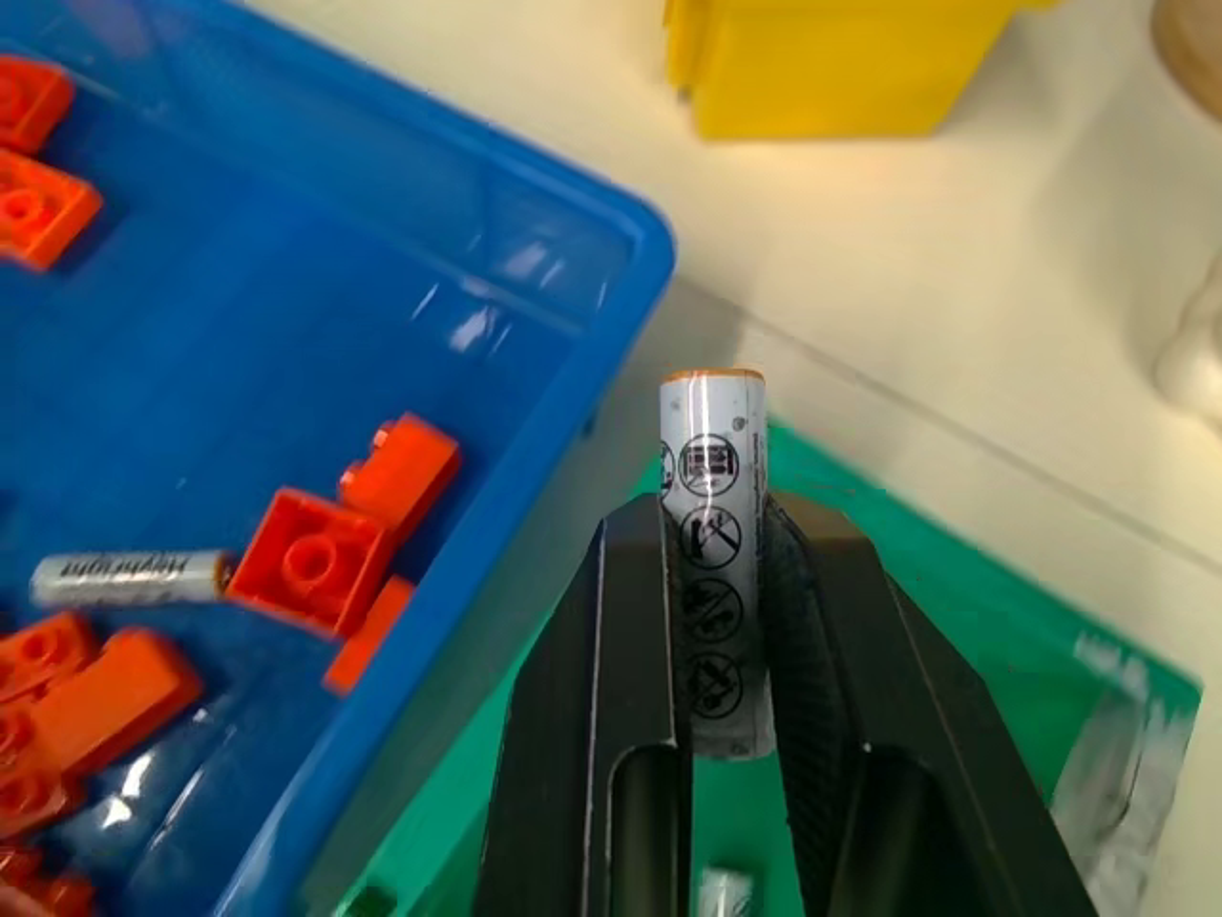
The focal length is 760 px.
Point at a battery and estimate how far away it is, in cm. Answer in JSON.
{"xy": [134, 577], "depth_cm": 19.9}
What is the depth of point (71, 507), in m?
0.213
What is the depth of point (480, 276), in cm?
25.1
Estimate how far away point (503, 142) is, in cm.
20.5
